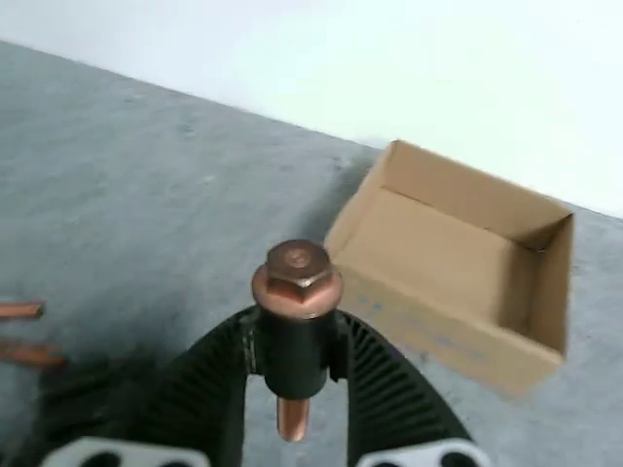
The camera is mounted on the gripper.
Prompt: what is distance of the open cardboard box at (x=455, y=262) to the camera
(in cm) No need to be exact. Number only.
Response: 36

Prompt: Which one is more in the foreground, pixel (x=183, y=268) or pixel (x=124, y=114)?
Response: pixel (x=183, y=268)

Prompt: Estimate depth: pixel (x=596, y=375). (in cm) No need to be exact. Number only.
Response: 30

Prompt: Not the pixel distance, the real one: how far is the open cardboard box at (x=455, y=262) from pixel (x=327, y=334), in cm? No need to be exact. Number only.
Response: 27

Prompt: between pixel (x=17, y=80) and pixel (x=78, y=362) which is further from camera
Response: pixel (x=17, y=80)

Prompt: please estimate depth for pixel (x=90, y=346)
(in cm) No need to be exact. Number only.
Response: 26

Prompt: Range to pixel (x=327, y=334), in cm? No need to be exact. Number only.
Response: 11

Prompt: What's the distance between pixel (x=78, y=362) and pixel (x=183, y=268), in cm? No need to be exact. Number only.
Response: 9

